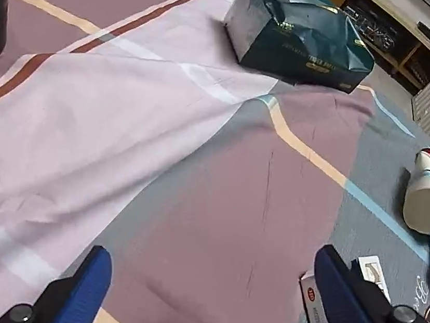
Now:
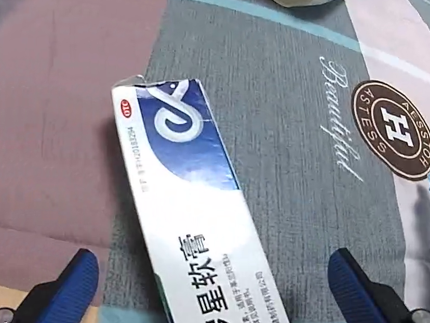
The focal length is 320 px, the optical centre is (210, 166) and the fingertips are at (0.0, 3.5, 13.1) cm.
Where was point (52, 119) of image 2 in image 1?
[260, 268]
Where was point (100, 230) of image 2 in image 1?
out of view
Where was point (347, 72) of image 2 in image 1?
[429, 291]
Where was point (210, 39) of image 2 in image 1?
[362, 240]
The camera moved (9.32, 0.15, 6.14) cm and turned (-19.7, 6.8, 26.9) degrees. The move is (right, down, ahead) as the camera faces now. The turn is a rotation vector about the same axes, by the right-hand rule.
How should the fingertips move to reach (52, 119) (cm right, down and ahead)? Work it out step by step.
Match in image 1: (260, 268)
Lens distortion: too large to triangulate
Depth ≈ 13.9 cm
Right of the camera ≈ -7.6 cm
Down from the camera ≈ -2.3 cm
Offset = (right, down, depth) - fingertips = (-7.6, -2.3, 13.9) - (0.0, 3.5, 13.1) = (-7.6, -5.8, 0.8) cm
Would the fingertips close on that exact spot? no
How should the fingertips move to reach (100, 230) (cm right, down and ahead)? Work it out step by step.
Match in image 1: out of view, so can't triangulate
Depth ≈ 12.4 cm
Right of the camera ≈ -4.5 cm
Down from the camera ≈ 2.6 cm
Offset = (right, down, depth) - fingertips = (-4.5, 2.6, 12.4) - (0.0, 3.5, 13.1) = (-4.5, -0.9, -0.7) cm
Would the fingertips close on that exact spot? maybe
